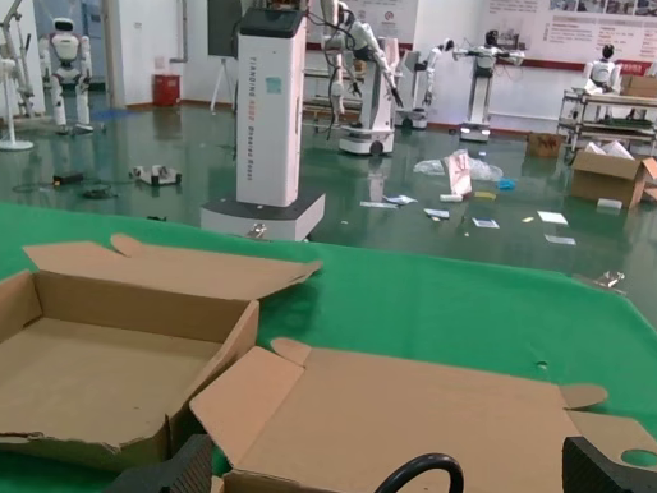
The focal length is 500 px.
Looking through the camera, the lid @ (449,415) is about 0.4 m away.
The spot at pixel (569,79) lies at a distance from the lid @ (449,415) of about 7.0 m.
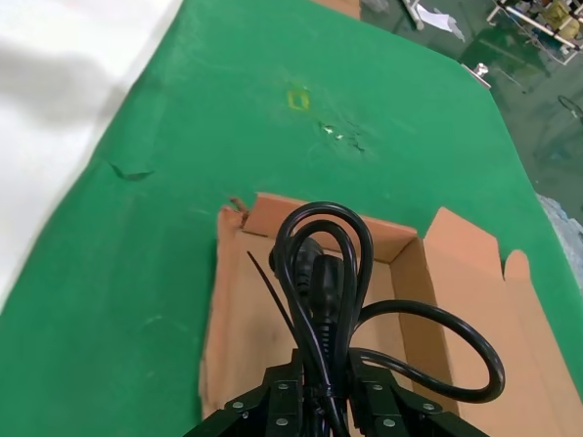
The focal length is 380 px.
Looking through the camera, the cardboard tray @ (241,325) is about 0.3 m away.
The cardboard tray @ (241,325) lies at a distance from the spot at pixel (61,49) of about 0.4 m.
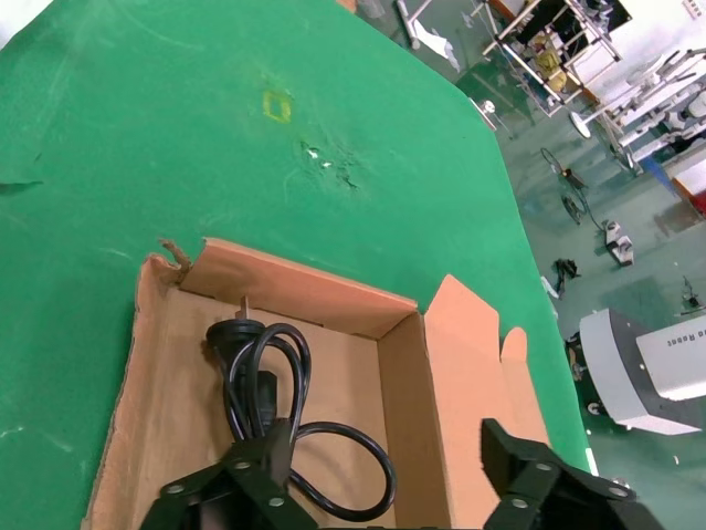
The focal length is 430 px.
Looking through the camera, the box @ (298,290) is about 0.3 m away.
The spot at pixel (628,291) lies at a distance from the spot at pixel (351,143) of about 3.6 m.
